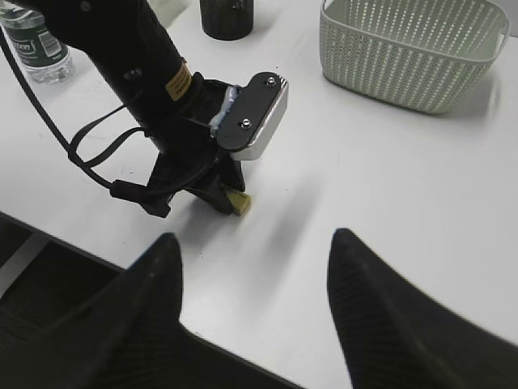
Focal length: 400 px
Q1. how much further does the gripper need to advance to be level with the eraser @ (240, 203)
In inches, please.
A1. 9.4

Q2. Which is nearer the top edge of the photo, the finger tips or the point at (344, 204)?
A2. the point at (344, 204)

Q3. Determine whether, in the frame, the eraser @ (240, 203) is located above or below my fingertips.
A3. above

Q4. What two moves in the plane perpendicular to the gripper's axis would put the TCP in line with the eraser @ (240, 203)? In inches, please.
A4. left 0.4 / down 4.2

